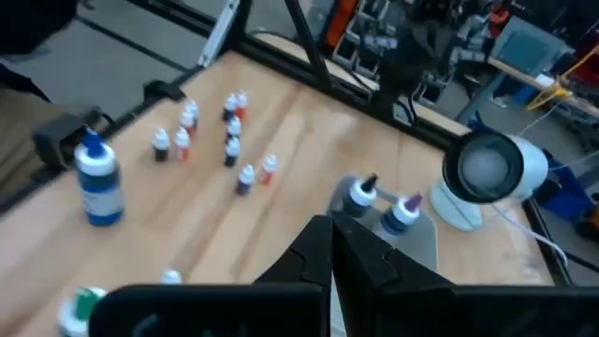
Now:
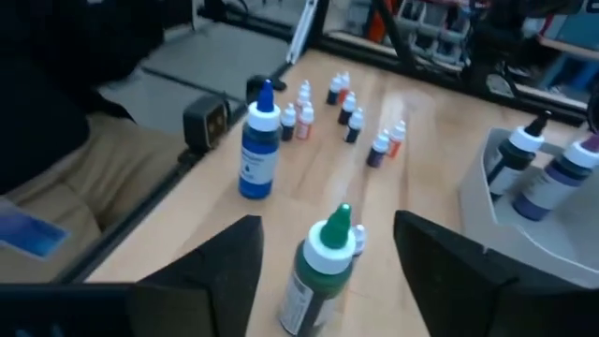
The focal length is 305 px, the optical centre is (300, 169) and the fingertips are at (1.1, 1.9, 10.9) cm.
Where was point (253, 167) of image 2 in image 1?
[90, 202]
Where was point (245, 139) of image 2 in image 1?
[79, 179]
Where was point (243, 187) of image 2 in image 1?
[88, 215]
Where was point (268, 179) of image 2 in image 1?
[112, 210]
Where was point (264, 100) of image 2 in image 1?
[94, 148]
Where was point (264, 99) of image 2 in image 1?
[94, 147]
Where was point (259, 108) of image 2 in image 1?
[90, 154]
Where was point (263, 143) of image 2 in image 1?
[97, 184]
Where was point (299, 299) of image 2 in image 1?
out of view
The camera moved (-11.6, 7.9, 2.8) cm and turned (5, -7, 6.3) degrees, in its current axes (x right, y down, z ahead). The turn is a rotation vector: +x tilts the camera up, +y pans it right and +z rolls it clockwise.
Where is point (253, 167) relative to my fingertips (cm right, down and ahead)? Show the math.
In image 1: (90, 202)
Lens distortion: small
Without the rotation = (90, 202) rotated by (-5, 7, -6.3) degrees = (144, 246)
Disparity in x = 144 - 253 = -109 px
Pixels from centre = 144 - 300 = -156 px
Depth = (focal length * move right - pixels from centre * move ahead) / disparity = (305 * (-11.6) - (-156) * 2.8) / (-109) = (-3538 - (-436.8)) / (-109) = -3101.2 / (-109) = 28.5 cm
Right of the camera = (x - centre x) * depth / focal length = (253 - 300) * 28.5 / 305 = -4.4 cm
Down from the camera = (y - centre y) * depth / focal length = (167 - 169) * 28.5 / 305 = -0.2 cm
From the fingertips = (right, down, depth) - fingertips = (-4.4, -0.2, 28.5) - (1.1, 1.9, 10.9) = (-5.5, -2.1, 17.6) cm
If I closed now, would that point be between the fingertips? no
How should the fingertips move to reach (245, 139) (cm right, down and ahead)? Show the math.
In image 1: (79, 179)
Lens distortion: small
Without the rotation = (79, 179) rotated by (-5, 7, -6.3) degrees = (133, 225)
Disparity in x = 133 - 245 = -112 px
Pixels from centre = 133 - 300 = -167 px
Depth = (focal length * move right - pixels from centre * move ahead) / disparity = (305 * (-11.6) - (-167) * 2.8) / (-112) = (-3538 - (-467.6)) / (-112) = -3070.4 / (-112) = 27.4 cm
Right of the camera = (x - centre x) * depth / focal length = (245 - 300) * 27.4 / 305 = -4.9 cm
Down from the camera = (y - centre y) * depth / focal length = (139 - 169) * 27.4 / 305 = -2.7 cm
From the fingertips = (right, down, depth) - fingertips = (-4.9, -2.7, 27.4) - (1.1, 1.9, 10.9) = (-6.0, -4.6, 16.5) cm
If I closed now, would that point be between the fingertips? no
